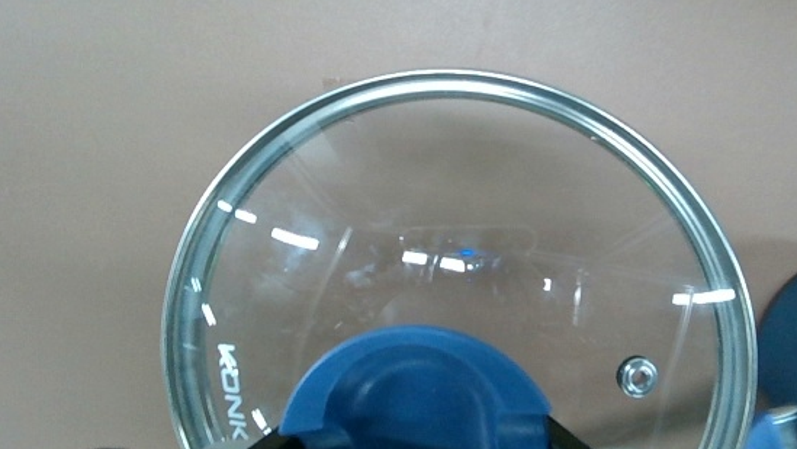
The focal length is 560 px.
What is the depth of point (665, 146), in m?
0.400
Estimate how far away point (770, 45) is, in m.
0.383
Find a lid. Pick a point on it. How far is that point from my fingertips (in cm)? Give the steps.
Where the fingertips would meet: at (430, 403), depth ≈ 16.4 cm
Lid: at (472, 202), depth ≈ 34.7 cm
Ahead = object depth − fingertip depth = 34.7 − 16.4 = 18.3 cm
Right of the fingertips ≈ 1.4 cm
Down from the fingertips ≈ -5.5 cm
Distance = √(ahead² + right² + down²) = √(18.3² + 1.4² + (-5.5)²) = 19.2 cm
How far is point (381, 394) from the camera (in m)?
0.130
